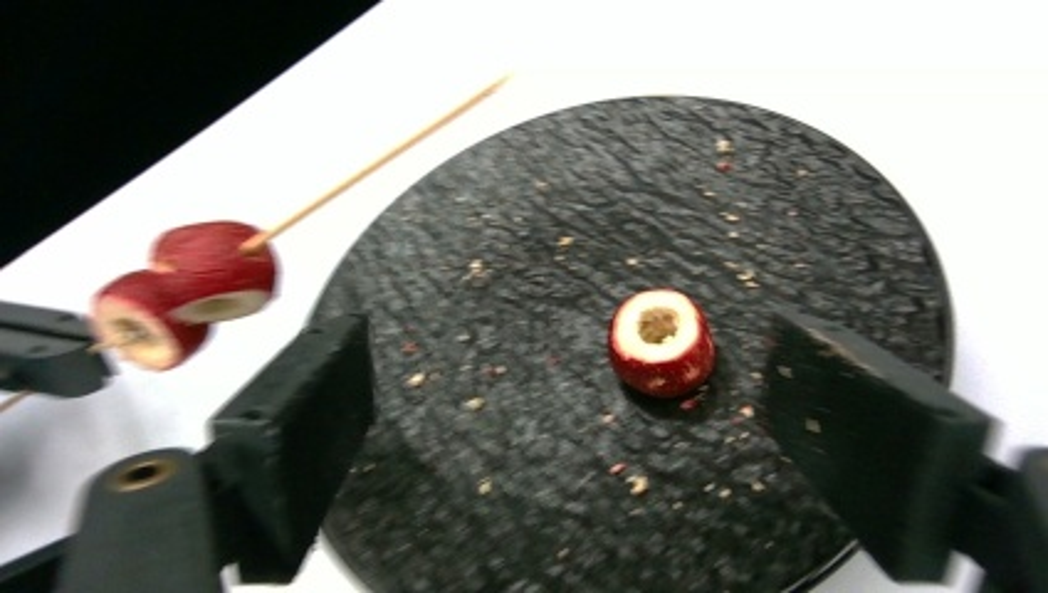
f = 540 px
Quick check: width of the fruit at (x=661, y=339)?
1 in
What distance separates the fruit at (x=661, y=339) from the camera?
6 in
